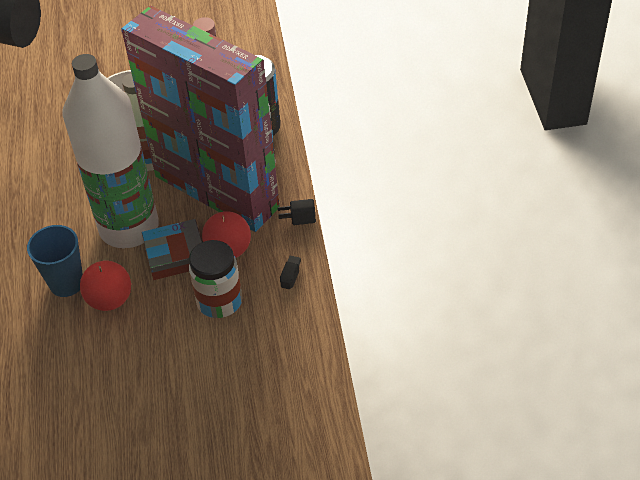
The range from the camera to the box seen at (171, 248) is 1.5 metres.
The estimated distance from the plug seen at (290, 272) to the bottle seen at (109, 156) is 0.3 metres.
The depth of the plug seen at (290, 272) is 1.5 metres.
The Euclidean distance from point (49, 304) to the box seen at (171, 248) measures 0.2 metres.
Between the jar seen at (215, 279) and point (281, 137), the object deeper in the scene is point (281, 137).
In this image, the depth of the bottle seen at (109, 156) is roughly 1.4 metres.
